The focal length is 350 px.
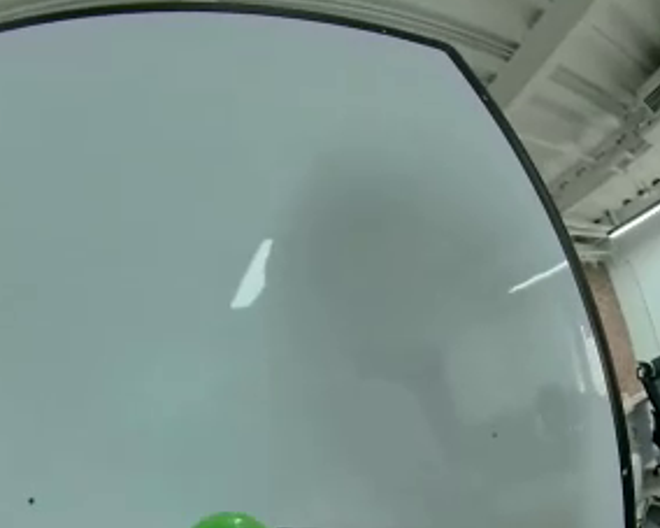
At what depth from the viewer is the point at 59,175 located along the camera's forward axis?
16.6cm

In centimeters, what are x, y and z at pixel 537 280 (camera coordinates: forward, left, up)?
(27.4, -16.3, -0.6)

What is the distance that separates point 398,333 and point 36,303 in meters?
0.191

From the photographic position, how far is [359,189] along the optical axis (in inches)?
9.38

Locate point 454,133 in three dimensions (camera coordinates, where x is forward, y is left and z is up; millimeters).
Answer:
(323, -111, 116)

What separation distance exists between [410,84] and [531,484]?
13.23 inches

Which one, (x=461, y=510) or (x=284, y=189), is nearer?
(x=461, y=510)

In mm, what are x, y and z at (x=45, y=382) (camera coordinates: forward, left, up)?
(114, 124, -47)

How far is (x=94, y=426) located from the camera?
4.51 inches

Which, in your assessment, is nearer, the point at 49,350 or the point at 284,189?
the point at 49,350

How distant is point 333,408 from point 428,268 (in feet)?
0.364

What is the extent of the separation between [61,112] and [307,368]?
0.226 metres

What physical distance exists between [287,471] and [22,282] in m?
0.161

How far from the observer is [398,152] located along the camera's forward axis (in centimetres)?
27.5

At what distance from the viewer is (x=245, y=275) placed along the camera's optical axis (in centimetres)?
17.7

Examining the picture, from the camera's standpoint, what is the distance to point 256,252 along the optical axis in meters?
0.187

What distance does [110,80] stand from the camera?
0.217m

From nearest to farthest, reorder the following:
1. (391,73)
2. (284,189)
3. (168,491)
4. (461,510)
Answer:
1. (168,491)
2. (461,510)
3. (284,189)
4. (391,73)

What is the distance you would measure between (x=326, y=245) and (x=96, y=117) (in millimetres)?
169

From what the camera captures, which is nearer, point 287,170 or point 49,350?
point 49,350

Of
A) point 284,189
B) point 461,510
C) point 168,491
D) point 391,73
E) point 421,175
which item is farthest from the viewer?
point 391,73

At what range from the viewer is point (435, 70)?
0.380m

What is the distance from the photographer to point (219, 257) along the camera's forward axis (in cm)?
17.7
